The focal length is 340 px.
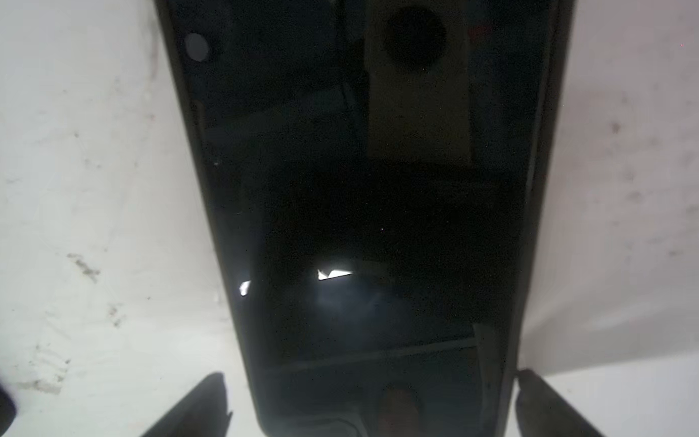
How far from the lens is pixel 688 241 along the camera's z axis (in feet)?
0.256

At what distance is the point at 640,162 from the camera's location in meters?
0.072

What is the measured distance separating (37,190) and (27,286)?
3.6 cm

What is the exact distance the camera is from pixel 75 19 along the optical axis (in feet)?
0.255

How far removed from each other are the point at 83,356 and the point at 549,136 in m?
0.159

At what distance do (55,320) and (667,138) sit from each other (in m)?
0.180

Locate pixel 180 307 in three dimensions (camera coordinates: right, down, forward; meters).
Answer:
(-0.052, 0.026, 0.110)

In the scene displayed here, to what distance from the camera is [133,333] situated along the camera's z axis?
11.8 centimetres

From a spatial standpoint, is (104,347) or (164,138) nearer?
(164,138)

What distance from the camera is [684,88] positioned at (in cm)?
6.5

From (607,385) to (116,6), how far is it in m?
0.158

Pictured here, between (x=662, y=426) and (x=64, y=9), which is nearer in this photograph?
(x=64, y=9)

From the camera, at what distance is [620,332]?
0.300 feet

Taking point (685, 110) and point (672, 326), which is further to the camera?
point (672, 326)

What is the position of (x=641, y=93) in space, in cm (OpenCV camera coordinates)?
(6.1, -2.4, 6.7)

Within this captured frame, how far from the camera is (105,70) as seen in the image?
0.268 ft

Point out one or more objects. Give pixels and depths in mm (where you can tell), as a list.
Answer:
- tabletop [35, 106]: 88 mm
- black phone [376, 211]

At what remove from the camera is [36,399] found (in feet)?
0.461
